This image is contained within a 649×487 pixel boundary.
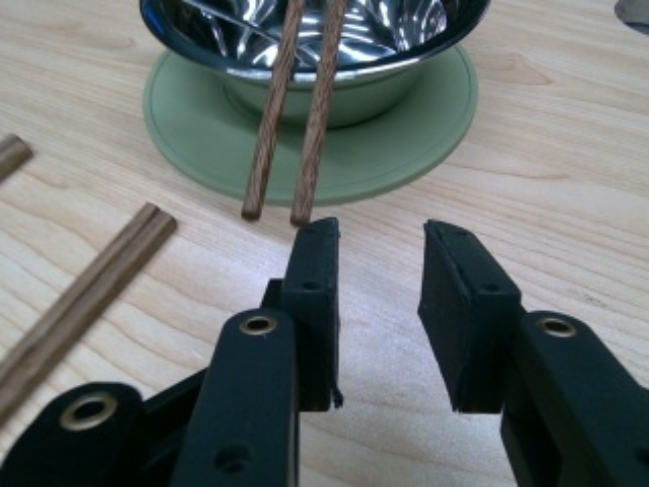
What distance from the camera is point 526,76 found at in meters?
0.216

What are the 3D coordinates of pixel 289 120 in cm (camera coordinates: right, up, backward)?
(-1.4, 5.1, -18.4)

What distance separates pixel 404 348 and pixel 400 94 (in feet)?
0.346

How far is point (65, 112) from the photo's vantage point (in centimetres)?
21.7

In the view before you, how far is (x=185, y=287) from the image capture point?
15.8 cm

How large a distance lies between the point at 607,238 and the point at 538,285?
37mm

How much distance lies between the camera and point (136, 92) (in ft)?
0.733

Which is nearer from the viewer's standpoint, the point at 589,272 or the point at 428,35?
the point at 589,272

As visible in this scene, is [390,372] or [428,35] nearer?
[390,372]

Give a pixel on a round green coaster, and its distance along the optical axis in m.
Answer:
(211,122), 0.200 m

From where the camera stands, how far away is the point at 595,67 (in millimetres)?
218

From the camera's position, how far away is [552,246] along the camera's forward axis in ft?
0.519

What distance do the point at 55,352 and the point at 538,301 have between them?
15.8cm

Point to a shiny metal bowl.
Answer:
(323,31)

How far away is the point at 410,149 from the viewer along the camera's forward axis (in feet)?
0.604

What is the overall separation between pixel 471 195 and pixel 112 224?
14.2 centimetres

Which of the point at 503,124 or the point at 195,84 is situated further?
the point at 195,84

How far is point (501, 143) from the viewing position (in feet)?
0.622

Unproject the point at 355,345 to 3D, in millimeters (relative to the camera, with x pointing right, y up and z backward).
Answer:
(10, -33, -142)
